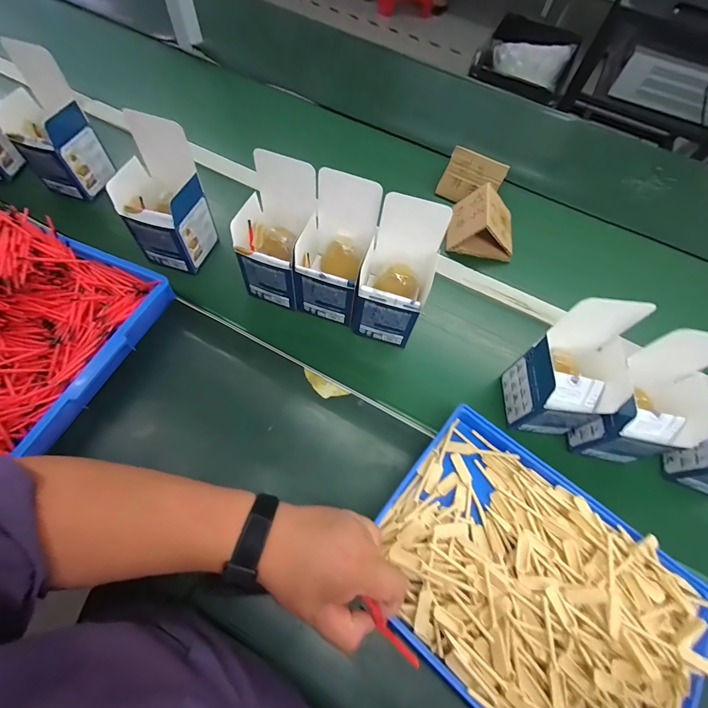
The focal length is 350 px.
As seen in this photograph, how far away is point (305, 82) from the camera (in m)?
0.979

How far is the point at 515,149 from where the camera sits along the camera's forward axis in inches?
30.96

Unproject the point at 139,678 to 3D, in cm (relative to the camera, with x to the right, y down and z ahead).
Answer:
(-12.7, 19.2, 20.8)

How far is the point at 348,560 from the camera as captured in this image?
274 millimetres

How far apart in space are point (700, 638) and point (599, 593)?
107 millimetres

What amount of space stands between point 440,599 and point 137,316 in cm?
47.6

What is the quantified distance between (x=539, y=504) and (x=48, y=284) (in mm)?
660

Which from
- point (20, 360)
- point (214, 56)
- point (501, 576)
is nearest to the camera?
point (501, 576)

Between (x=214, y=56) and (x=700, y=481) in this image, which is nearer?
(x=700, y=481)

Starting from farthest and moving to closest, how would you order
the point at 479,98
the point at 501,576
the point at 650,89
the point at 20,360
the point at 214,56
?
the point at 650,89, the point at 214,56, the point at 479,98, the point at 20,360, the point at 501,576

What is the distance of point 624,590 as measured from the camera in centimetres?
35.3

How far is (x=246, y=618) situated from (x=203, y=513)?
0.143 metres

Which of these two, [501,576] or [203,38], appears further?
[203,38]

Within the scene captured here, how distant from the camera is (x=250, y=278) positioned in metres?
0.496

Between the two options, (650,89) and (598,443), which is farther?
(650,89)

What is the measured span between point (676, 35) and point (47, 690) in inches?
99.59

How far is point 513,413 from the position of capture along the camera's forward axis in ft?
1.504

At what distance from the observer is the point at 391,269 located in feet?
1.514

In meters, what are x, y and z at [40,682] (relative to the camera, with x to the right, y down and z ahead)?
(-0.154, 0.162, 0.172)

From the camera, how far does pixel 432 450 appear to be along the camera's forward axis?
426mm

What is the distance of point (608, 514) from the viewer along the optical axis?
1.297 feet

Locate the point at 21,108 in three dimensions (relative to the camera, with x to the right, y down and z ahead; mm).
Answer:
(-508, -375, 535)

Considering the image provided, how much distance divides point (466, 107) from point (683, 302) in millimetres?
628
